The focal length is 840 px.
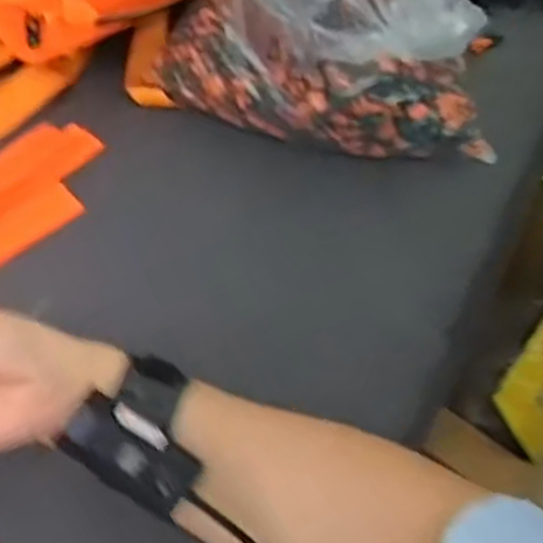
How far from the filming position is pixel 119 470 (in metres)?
0.398

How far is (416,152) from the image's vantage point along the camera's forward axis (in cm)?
62.7

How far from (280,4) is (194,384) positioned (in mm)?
256

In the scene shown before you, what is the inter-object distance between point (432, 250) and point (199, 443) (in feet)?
0.951

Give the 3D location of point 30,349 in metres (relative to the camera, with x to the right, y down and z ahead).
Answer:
(-0.123, 0.040, 0.430)

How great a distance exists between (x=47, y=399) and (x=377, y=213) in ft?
1.062

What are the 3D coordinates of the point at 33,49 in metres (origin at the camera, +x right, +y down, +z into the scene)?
(-0.177, -0.165, 0.623)

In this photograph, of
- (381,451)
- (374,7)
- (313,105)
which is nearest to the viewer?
(381,451)

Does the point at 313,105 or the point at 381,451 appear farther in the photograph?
the point at 313,105

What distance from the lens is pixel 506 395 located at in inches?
42.61

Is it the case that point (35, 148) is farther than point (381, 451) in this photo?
Yes

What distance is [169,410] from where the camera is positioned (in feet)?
1.446

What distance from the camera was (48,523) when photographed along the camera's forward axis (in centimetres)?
47.7

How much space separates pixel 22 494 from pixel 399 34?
35.8cm

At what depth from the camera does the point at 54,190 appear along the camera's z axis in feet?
1.987

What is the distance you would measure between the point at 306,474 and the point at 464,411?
0.706 m

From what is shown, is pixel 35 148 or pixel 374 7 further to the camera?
pixel 35 148

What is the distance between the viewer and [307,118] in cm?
57.6

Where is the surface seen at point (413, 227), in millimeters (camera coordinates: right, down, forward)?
(110, -34, 654)

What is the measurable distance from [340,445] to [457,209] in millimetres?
249

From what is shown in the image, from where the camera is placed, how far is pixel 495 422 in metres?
1.108

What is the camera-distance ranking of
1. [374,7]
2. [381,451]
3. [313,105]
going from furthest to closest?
[313,105] → [374,7] → [381,451]

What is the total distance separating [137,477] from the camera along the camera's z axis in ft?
1.312
